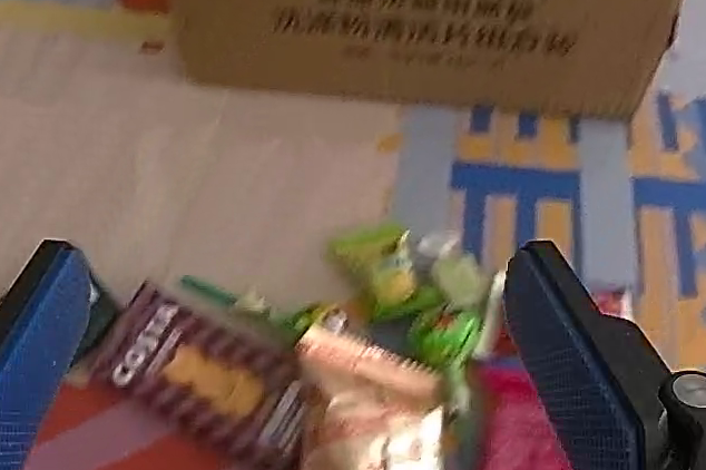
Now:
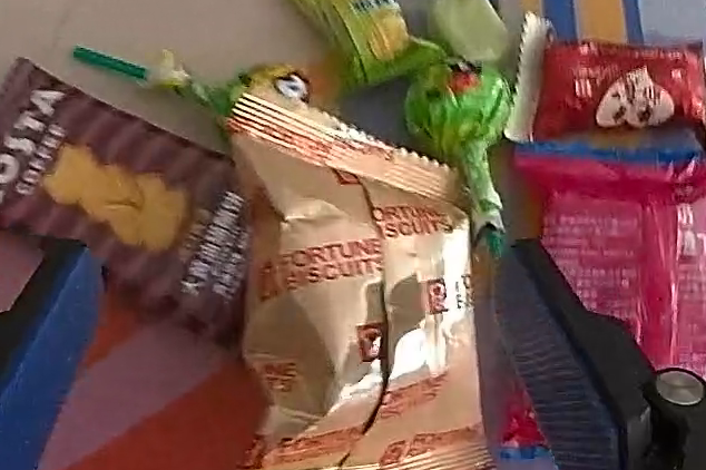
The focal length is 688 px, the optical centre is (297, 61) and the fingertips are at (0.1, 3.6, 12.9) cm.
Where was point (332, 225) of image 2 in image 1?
[357, 406]
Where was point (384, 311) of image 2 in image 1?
[385, 457]
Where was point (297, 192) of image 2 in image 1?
[337, 385]
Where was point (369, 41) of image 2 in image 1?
[388, 288]
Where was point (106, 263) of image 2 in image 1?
[207, 425]
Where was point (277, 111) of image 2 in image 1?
[327, 336]
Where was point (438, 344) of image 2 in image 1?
out of view
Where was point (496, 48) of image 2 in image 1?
[473, 296]
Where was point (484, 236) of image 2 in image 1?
[454, 418]
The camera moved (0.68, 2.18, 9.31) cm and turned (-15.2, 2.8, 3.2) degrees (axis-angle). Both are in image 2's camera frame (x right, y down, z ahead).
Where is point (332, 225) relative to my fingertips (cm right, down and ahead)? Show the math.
In image 1: (357, 406)
Lens distortion: too large to triangulate
Estimated depth ≈ 12.5 cm
Right of the camera = (x − centre x) × depth ÷ focal length = (332 − 297) × 12.5 ÷ 688 = 0.6 cm
Down from the camera = (y − centre y) × depth ÷ focal length = (225 − 61) × 12.5 ÷ 688 = 3.0 cm
From the fingertips = (right, down, depth) − fingertips = (0.6, 3.0, 12.5) − (0.1, 3.6, 12.9) = (0.5, -0.6, -0.4) cm
If I closed now, would that point be between the fingertips? yes
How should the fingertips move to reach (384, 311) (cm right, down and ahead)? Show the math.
In image 1: (385, 457)
Lens distortion: too large to triangulate
Estimated depth ≈ 11.8 cm
Right of the camera ≈ 1.6 cm
Down from the camera ≈ 4.5 cm
From the fingertips = (right, down, depth) − fingertips = (1.6, 4.5, 11.8) − (0.1, 3.6, 12.9) = (1.5, 0.9, -1.1) cm
If I closed now, would that point be between the fingertips? yes
